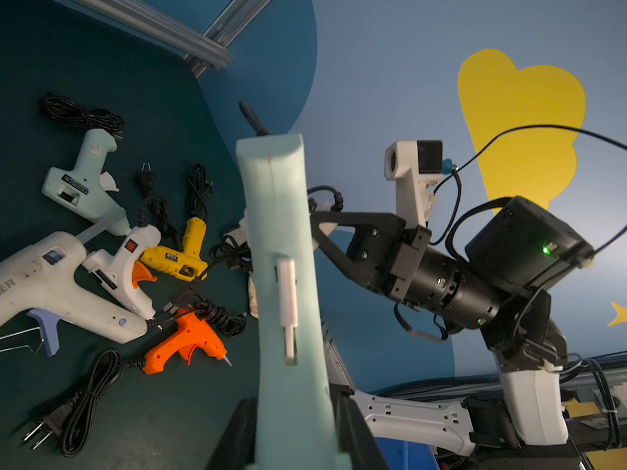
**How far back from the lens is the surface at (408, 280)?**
~22.1 centimeters.

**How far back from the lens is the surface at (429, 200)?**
~25.2 centimeters.

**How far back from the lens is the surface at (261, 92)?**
~64.7 centimeters.

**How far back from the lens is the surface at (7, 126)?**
~29.8 centimeters.

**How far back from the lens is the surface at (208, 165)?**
~57.7 centimeters.

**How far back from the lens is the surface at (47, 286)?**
~24.6 centimeters.

